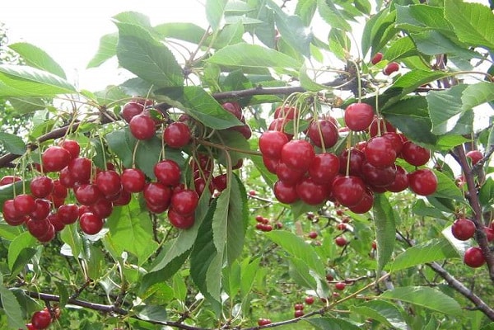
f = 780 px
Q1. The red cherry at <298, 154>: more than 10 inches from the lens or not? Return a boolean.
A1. True

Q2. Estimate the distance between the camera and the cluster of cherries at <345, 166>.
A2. About 21.2 inches.

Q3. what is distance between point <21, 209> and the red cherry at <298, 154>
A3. About 9.4 inches.

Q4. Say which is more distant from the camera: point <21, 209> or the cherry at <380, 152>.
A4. Point <21, 209>.

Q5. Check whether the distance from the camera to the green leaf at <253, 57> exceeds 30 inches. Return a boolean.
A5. False

